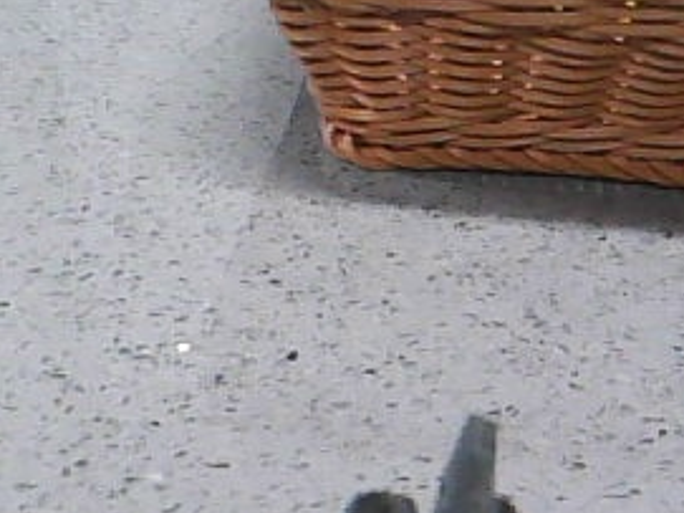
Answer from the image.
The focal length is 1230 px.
A string stretched from pixel (x=102, y=150) to pixel (x=94, y=46) would measure 0.07 m.
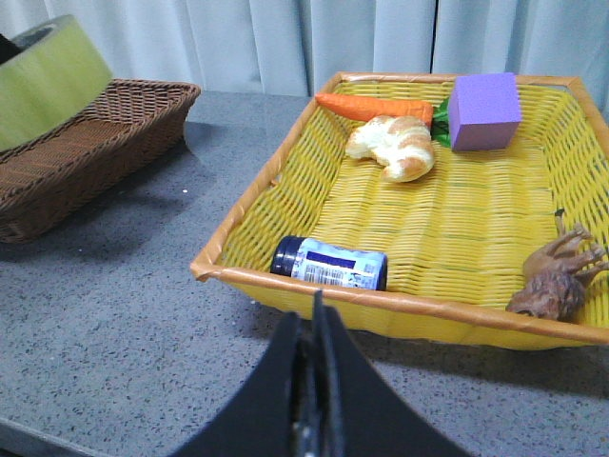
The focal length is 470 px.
A string stretched from the yellow basket at (x=285, y=181) to pixel (x=22, y=210) would measure 0.24 m.
